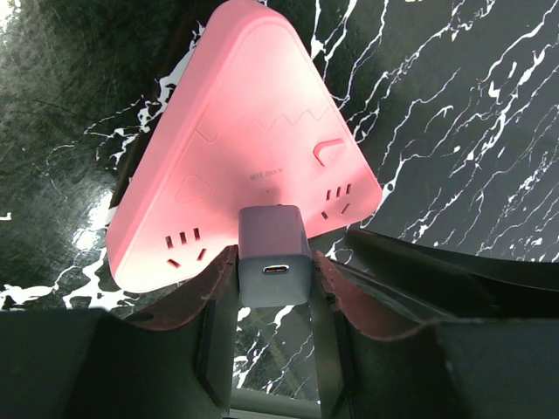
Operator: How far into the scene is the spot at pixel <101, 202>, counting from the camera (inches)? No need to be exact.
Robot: Around 6 inches.
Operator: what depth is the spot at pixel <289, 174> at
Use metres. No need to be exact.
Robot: Its depth is about 0.16 metres.
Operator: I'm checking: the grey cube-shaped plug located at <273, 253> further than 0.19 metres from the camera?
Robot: No
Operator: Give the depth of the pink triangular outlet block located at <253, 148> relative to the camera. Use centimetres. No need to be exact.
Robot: It's roughly 14 centimetres from the lens.
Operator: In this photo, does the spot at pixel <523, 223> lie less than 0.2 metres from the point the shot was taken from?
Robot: No
